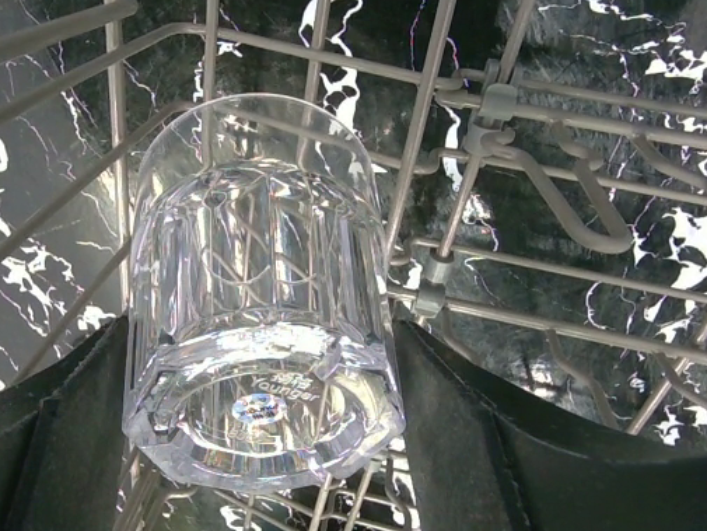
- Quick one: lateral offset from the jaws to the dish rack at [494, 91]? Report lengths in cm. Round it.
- 7 cm right
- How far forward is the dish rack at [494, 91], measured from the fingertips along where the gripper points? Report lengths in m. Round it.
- approximately 0.08 m
